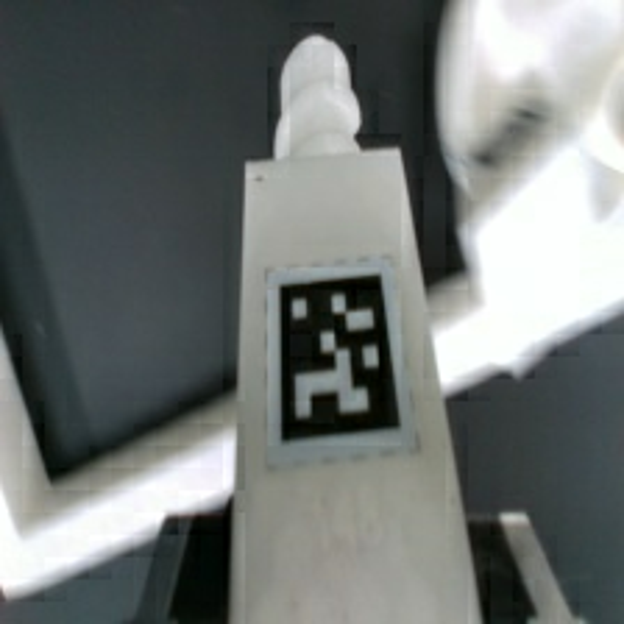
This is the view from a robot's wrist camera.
- Which has the lower depth value, point (463, 422) or point (249, 48)?
- Point (249, 48).
- Checking: how far is point (15, 513) from my camera right now? Round it.
- About 26 centimeters.
- Estimate how far from the lens point (82, 249) is. Round it.
- About 25 centimeters.
- What's the range from the camera to point (45, 380)? Round it.
- About 26 centimeters.
- Can you see whether point (578, 480) or point (82, 188) is farther from the camera?
- Point (578, 480).
- Could you work out the distance between point (82, 188) and point (82, 249)? Round it.
- About 2 centimeters.
